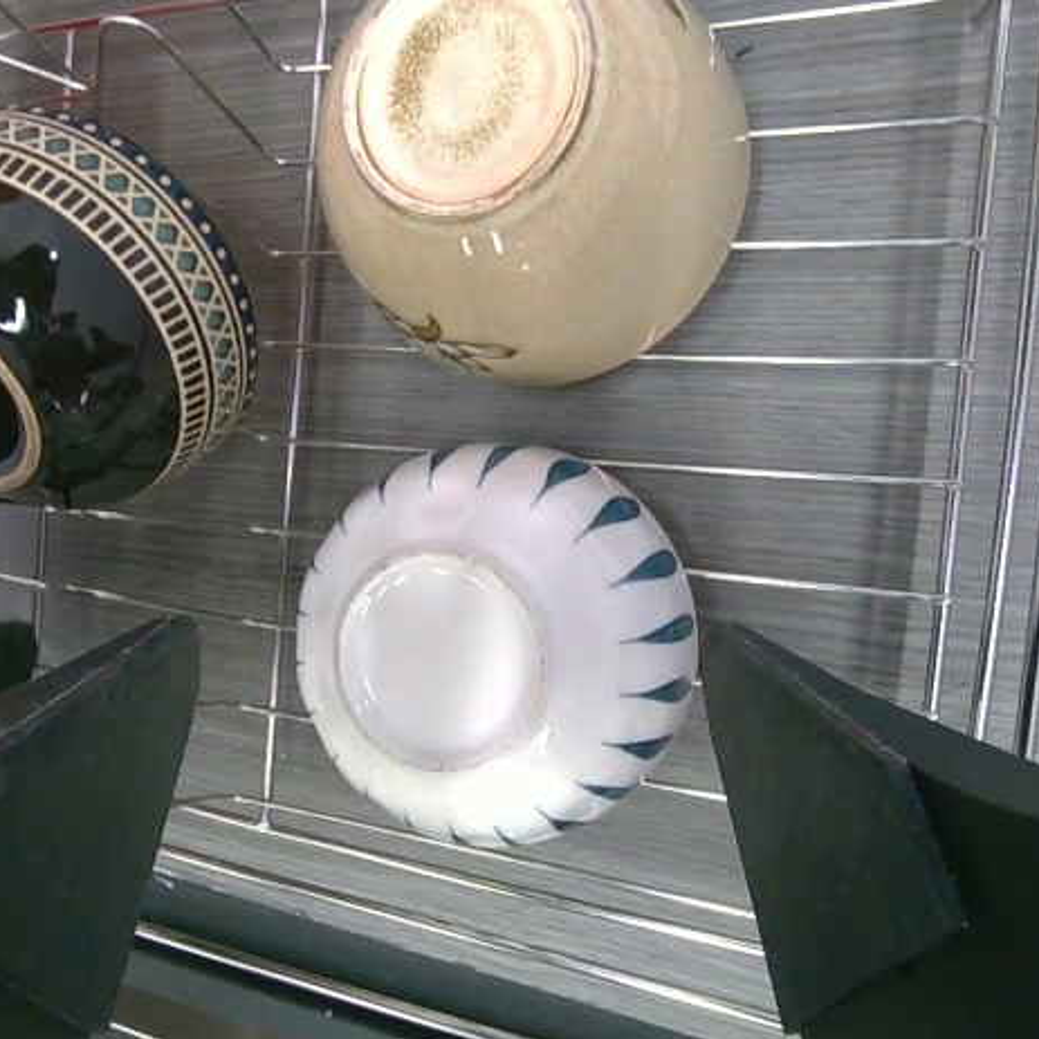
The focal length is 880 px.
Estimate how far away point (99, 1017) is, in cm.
11.1
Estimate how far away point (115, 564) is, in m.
0.347
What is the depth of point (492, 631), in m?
0.205
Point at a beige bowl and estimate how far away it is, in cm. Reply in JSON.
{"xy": [535, 162], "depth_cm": 19.0}
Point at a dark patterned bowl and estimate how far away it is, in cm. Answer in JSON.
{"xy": [50, 346], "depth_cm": 20.9}
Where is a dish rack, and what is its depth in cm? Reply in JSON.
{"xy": [795, 431], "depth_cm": 25.4}
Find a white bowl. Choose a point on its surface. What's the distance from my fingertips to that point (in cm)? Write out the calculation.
Where the fingertips would meet: pixel (444, 643), depth ≈ 14.9 cm
White bowl: pixel (499, 618), depth ≈ 20.5 cm
Ahead = object depth - fingertip depth = 20.5 - 14.9 = 5.6 cm
Right of the fingertips ≈ 1.2 cm
Down from the fingertips ≈ 0.1 cm
Straight-line distance = √(ahead² + right² + down²) = √(5.6² + 1.2² + 0.1²) = 5.7 cm
